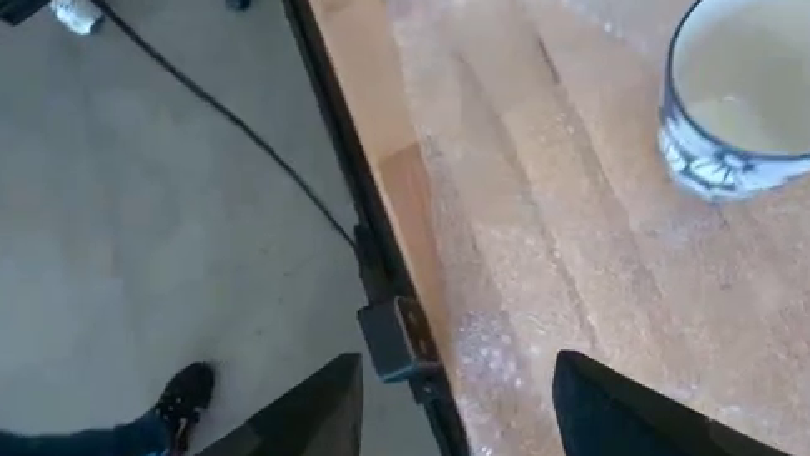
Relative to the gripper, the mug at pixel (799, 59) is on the right.
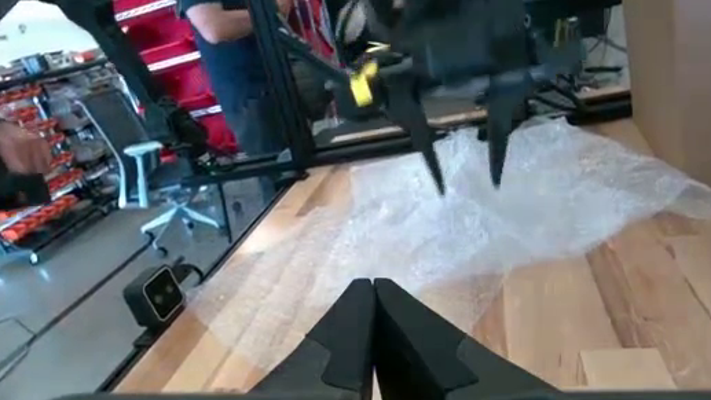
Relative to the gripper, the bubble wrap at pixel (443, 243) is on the right.
